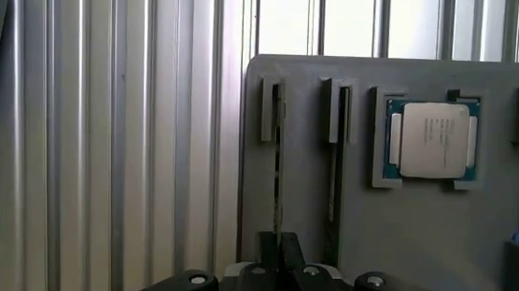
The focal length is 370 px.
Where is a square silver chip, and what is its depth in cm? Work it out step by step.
Position in the image: (434, 145)
Opposite edges: (432, 178), (437, 102)
Size in pixels = √((437 - 432)² + (178 - 102)²) = 76 px
Physical size ≈ 4.3 cm
Distance = focal length × physical size / size in pixels = 370 × 4.3 / 76 = 20.9 cm
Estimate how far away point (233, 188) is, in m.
0.226
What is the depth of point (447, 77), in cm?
21.7
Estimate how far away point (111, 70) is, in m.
0.225
